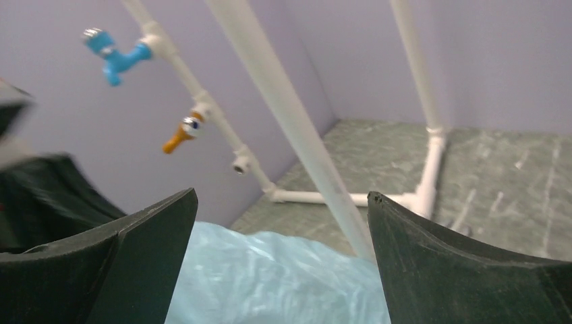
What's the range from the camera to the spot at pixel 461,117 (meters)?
0.638 m
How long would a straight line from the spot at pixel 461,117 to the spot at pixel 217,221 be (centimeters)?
64.5 cm
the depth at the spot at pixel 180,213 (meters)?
0.130 m
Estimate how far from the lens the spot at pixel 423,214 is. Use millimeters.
491 mm
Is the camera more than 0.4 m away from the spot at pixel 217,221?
yes
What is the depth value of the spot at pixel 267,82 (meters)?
0.227 m
